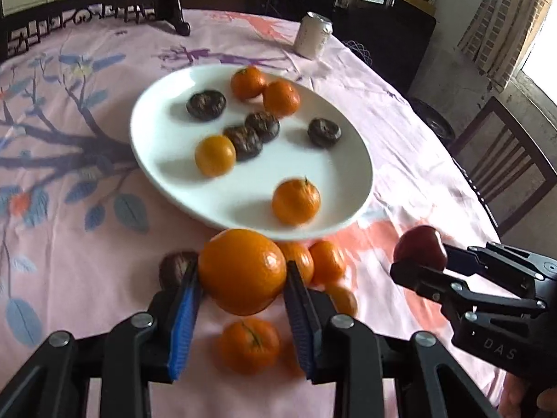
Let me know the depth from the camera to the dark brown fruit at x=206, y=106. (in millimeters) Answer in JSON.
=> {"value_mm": 294}
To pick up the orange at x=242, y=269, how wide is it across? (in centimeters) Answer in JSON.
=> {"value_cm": 3.4}
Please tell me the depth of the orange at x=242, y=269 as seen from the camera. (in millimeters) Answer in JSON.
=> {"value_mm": 102}
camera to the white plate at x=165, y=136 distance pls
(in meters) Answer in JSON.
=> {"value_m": 0.271}
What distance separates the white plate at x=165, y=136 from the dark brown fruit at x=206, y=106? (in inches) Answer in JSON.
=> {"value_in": 2.3}
